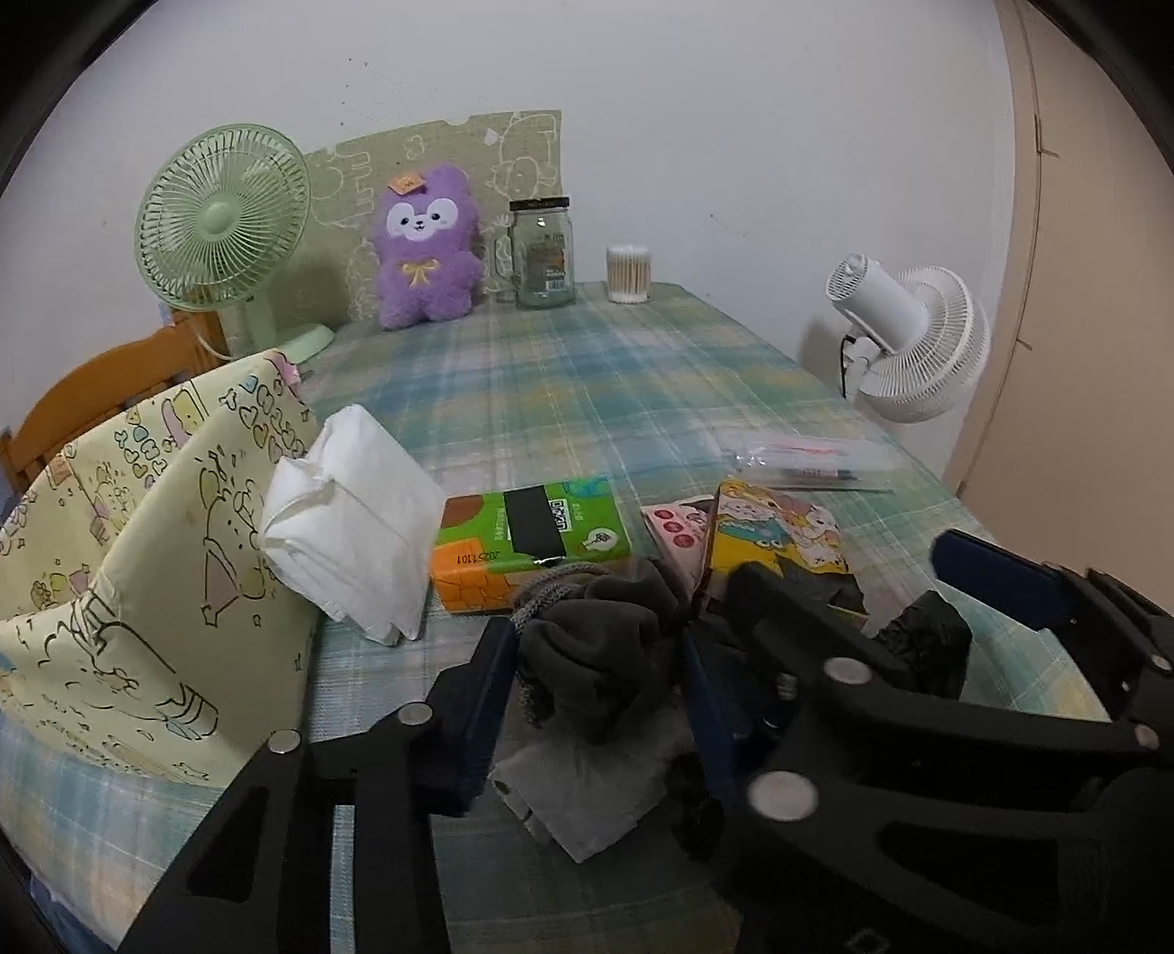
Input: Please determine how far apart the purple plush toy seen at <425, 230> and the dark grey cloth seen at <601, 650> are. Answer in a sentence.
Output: Taking depth into account, the purple plush toy seen at <425, 230> and the dark grey cloth seen at <601, 650> are 53.8 cm apart.
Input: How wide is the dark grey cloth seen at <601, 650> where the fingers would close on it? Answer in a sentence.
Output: To grasp the dark grey cloth seen at <601, 650>, the gripper must open about 5.2 cm.
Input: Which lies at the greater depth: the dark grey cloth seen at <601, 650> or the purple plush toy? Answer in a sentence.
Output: For the dark grey cloth seen at <601, 650> versus the purple plush toy, the deeper object is the purple plush toy.
